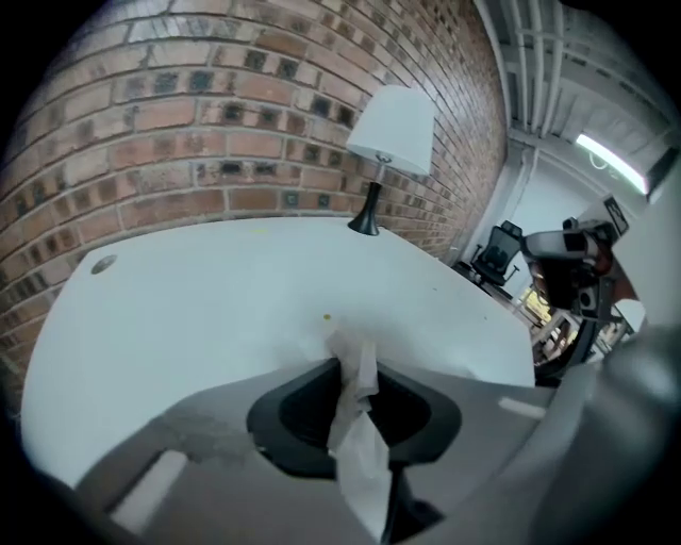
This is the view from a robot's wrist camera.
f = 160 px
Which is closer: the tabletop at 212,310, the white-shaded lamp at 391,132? tabletop
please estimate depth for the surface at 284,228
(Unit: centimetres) 33.5
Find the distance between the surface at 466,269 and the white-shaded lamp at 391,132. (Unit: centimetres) 314.6
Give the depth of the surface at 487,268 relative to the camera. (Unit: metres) 1.823
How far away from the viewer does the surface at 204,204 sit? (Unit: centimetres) 26.0
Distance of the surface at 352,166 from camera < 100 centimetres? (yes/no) yes
